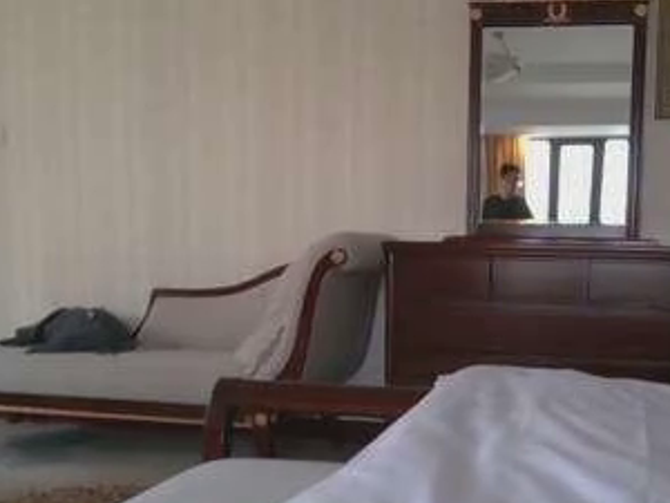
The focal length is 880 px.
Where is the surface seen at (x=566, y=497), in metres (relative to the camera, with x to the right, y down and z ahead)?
(0.231, 0.246, 0.843)

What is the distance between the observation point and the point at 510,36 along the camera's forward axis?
138.96 inches

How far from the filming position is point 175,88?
4036 millimetres

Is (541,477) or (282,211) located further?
(282,211)

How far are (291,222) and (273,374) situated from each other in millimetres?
918

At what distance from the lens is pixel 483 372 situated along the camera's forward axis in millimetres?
1659

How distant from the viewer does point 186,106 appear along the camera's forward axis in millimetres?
4021

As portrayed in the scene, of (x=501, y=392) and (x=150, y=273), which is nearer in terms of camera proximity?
(x=501, y=392)

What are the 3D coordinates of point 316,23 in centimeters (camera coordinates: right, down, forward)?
(-5.9, -92.7, 383.4)

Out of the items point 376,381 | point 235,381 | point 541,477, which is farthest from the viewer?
point 376,381

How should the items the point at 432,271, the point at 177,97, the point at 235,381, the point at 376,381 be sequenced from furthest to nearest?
the point at 177,97
the point at 376,381
the point at 432,271
the point at 235,381

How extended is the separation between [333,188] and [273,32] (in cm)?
69.1

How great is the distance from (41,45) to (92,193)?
0.672 m

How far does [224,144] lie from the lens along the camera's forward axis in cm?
396.8

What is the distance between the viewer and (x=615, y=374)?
299.6cm

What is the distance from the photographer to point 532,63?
3506 millimetres

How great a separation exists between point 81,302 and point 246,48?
1348mm

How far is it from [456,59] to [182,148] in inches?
49.09

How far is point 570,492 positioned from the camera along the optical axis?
2.816 feet

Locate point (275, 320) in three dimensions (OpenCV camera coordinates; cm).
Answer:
(-20.5, 25.6, 326.3)

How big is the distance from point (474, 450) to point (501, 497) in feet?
0.742

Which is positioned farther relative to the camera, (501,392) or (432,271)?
(432,271)

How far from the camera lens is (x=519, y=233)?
3530mm
